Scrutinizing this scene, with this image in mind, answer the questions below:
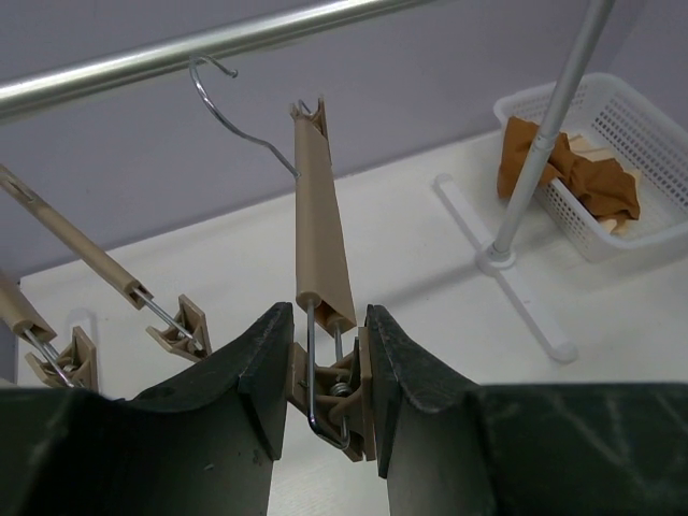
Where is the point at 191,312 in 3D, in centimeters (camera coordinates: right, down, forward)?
(-8.6, 2.7, 23.2)

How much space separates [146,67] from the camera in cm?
21.8

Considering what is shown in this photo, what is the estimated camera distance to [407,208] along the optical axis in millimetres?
749

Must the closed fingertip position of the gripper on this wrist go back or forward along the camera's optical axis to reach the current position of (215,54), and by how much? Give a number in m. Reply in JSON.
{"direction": "forward", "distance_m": 0.081}

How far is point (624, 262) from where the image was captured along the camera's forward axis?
67.9 centimetres

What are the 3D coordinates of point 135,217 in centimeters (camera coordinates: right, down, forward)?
(-34.9, -7.6, 69.1)

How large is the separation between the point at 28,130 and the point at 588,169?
0.83 m

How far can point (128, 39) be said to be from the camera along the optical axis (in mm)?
469

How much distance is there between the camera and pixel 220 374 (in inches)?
3.15

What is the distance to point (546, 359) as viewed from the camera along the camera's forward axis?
23.51 inches

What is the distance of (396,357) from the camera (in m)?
0.10

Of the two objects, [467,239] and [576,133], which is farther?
[576,133]

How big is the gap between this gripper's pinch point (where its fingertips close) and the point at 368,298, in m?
0.51

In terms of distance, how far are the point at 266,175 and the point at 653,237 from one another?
597 millimetres

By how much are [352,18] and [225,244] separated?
0.53 metres

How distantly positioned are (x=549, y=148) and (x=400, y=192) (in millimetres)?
328

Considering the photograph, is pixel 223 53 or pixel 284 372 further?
pixel 223 53

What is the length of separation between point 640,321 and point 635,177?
0.945ft

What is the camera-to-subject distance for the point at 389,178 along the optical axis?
786 millimetres

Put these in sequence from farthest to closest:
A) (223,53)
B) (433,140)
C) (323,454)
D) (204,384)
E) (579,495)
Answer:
(433,140)
(223,53)
(323,454)
(204,384)
(579,495)

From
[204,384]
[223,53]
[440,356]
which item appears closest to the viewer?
[204,384]

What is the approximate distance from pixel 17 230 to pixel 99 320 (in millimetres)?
179

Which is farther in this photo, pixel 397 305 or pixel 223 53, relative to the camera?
pixel 397 305

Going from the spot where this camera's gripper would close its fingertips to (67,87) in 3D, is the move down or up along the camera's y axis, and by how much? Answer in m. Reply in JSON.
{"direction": "up", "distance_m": 0.105}

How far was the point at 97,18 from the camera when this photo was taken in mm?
442

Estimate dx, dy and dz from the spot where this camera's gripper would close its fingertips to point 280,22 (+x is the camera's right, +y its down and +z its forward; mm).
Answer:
(-32, -153, 86)

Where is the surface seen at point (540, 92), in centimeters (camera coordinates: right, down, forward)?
(35.0, -31.0, 75.6)
